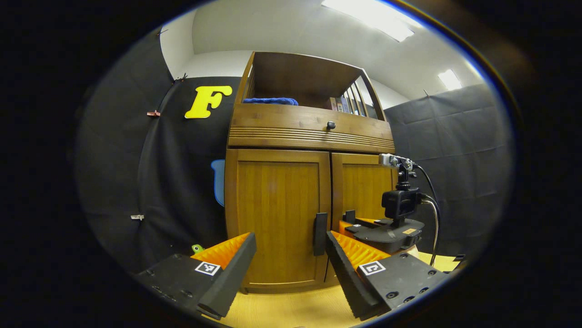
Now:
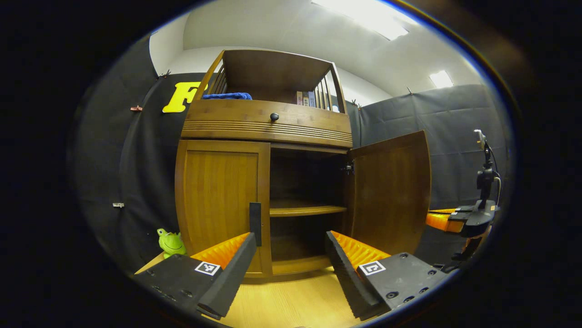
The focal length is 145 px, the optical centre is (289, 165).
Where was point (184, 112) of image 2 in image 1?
[212, 118]
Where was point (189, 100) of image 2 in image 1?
[214, 105]
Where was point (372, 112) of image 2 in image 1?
[392, 116]
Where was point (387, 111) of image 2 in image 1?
[407, 114]
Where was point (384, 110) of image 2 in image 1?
[404, 113]
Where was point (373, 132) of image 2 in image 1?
[395, 135]
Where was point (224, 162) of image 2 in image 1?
[284, 173]
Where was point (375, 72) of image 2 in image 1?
[388, 73]
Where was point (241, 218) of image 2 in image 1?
[302, 230]
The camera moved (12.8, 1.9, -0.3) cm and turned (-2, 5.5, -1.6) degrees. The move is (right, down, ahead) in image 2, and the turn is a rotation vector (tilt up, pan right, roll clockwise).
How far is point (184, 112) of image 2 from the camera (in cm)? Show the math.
Same point in image 1: (212, 118)
Lens distortion: too large to triangulate
Depth ≈ 71.0 cm
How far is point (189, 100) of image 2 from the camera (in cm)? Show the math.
Same point in image 1: (214, 105)
Lens distortion: too large to triangulate
Depth ≈ 72.8 cm
